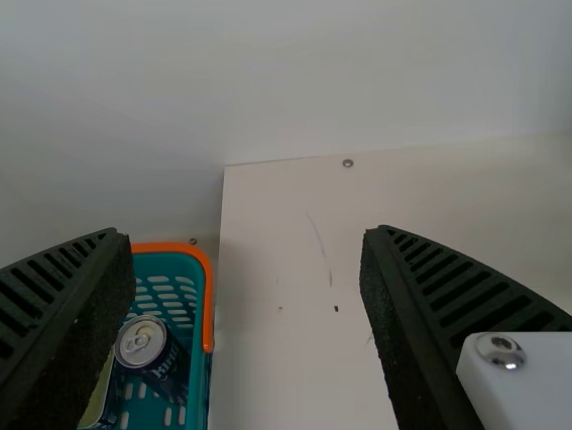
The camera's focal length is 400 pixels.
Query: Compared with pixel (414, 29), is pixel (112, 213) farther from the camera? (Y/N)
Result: Y
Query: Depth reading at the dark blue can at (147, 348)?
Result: 391 millimeters
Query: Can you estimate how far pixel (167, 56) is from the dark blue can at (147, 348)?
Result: 308 millimeters
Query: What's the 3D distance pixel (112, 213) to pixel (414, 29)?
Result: 497 millimeters
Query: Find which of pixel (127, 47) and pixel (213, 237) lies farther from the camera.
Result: Pixel (213, 237)
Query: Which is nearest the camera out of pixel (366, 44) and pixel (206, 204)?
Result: Pixel (366, 44)
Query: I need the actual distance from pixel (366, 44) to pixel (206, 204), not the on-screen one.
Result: 327 millimeters
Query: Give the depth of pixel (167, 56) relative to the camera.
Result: 419 millimeters
